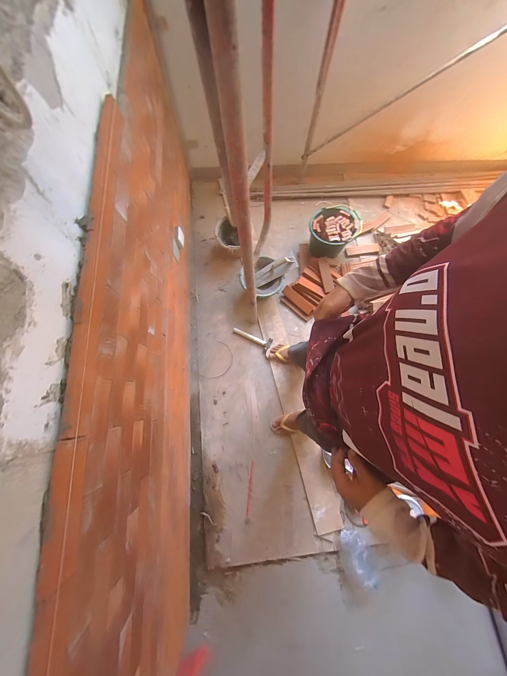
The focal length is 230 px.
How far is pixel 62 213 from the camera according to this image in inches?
18.94

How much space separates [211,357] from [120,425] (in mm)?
802

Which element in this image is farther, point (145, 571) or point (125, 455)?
point (145, 571)

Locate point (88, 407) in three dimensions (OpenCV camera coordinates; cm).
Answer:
(-34.8, 14.5, 47.8)

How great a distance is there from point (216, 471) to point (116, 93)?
1596 millimetres

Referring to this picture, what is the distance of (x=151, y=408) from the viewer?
2.570 ft

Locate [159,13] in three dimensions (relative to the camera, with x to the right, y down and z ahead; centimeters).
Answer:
(-39.1, -134.1, 93.1)

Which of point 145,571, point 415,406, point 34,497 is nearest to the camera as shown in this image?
point 415,406

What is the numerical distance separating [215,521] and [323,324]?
1.244 metres

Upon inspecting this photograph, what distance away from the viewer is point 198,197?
1.645 metres

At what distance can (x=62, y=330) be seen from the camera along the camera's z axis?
0.461 m

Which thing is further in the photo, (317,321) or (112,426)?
(112,426)

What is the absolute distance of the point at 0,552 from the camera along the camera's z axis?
0.319 metres

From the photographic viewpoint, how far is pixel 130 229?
70.0cm

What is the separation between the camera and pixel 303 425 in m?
0.822

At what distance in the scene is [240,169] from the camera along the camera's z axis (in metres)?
0.493

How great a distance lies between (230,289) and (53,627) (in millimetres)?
1407

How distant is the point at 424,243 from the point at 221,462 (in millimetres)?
1276

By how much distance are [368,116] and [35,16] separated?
5.143 ft

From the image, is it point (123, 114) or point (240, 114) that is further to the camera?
point (123, 114)

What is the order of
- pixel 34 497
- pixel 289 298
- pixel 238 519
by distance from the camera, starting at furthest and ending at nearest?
pixel 289 298 → pixel 238 519 → pixel 34 497

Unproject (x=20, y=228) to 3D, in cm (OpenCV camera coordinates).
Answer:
(-39.9, -18.8, 38.6)

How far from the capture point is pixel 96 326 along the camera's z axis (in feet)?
1.686
